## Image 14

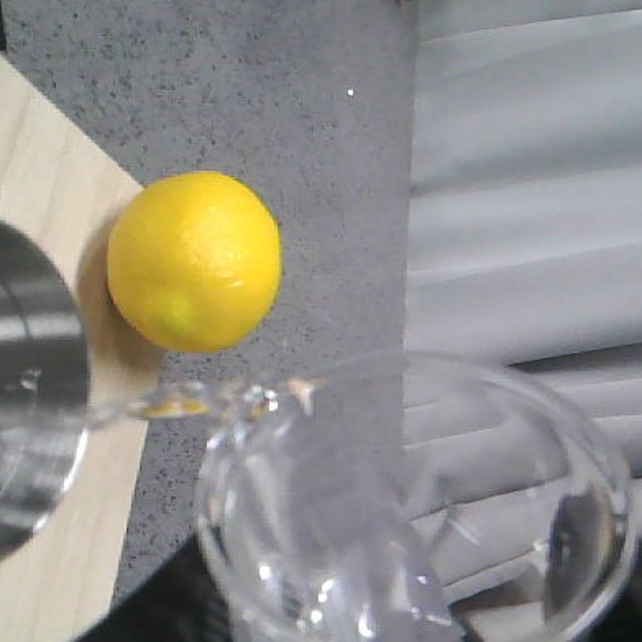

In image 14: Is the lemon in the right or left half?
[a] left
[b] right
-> a
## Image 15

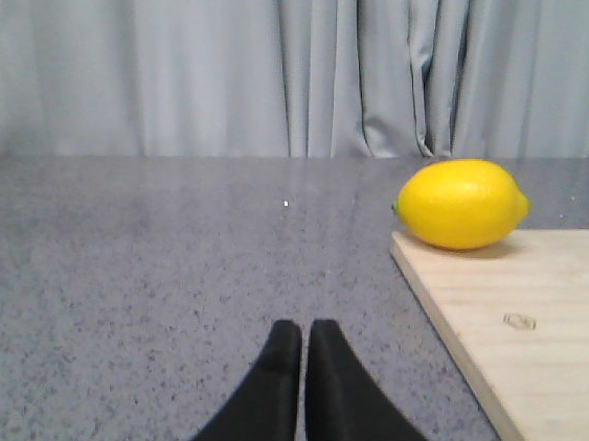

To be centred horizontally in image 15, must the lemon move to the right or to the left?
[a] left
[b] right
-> a
